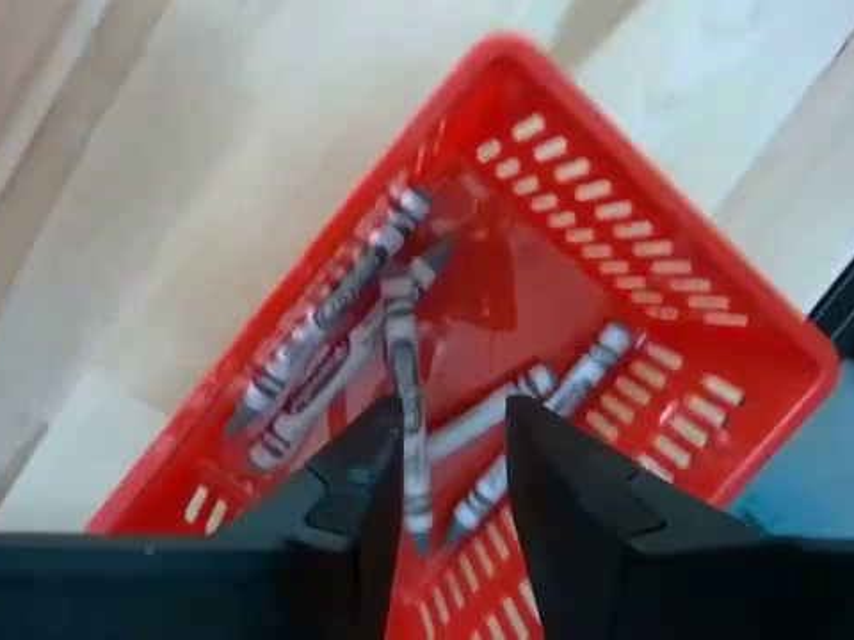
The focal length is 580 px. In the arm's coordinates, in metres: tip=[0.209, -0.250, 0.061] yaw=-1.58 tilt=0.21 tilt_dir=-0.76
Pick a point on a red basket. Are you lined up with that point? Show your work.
Red basket: pixel (671, 320)
Where the gripper would land: (413, 348)
Offset right in the picture ≈ 0.075 m
Offset up in the picture ≈ 0.009 m
Picture right, in the arm's axes = (cos(yaw), sin(yaw)) = (cos(-1.58), sin(-1.58)) = (-0.009, -1.000)
Picture up, in the arm's axes = (-sin(yaw), cos(yaw)) = (1.000, -0.009)
Move = offset right × picture right + offset up × picture up = 0.075 × (-0.009, -1.000) + 0.009 × (1.000, -0.009) = (0.008, -0.075) m
Goal = tip + move = (0.209, -0.250) + (0.008, -0.075) = (0.217, -0.325) m
Length of the move = √(0.008² + (-0.075)²) = 0.075 m
Lined up (within 0.02 m)? 0.075 ≥ 0.02, so no
